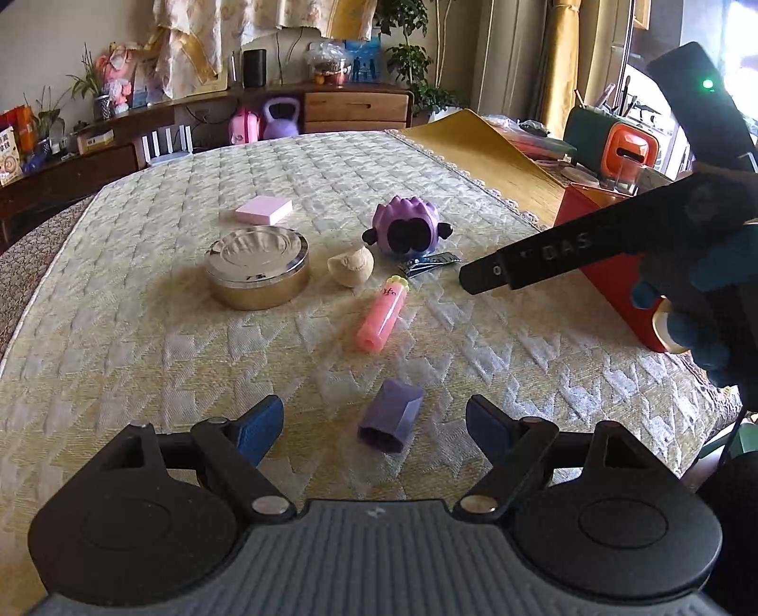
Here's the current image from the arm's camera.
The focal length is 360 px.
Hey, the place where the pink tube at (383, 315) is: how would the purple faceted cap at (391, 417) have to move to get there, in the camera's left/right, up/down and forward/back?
Left 0.3 cm, up 4.5 cm, forward 5.3 cm.
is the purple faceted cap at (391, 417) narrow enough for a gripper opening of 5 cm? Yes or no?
Yes.
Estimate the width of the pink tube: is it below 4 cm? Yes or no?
Yes.
